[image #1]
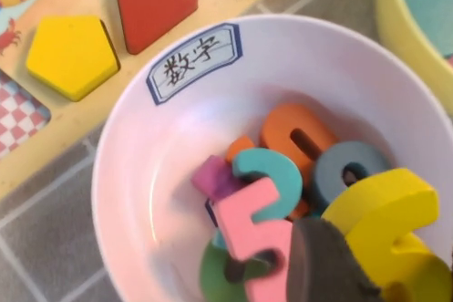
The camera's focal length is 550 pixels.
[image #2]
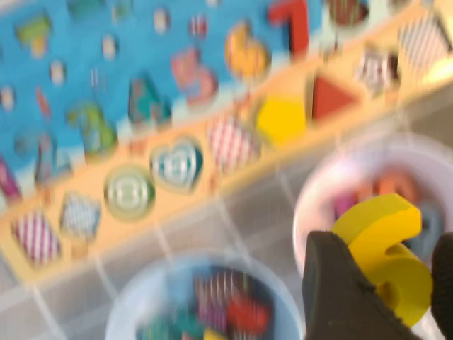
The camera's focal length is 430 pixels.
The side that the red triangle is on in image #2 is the right.
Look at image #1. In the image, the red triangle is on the left.
